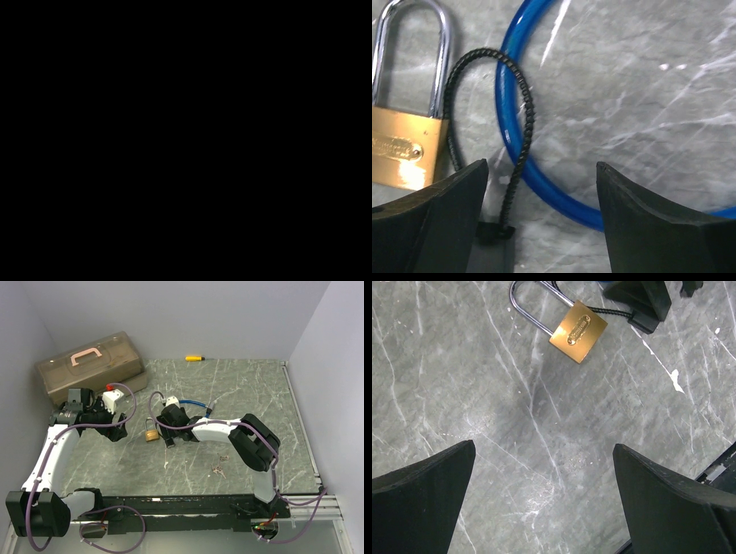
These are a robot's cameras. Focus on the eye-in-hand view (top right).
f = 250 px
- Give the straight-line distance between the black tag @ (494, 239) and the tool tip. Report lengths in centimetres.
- About 5.1 cm straight-line.
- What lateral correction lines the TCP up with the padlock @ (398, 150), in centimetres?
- It comes to 8.3 cm left.
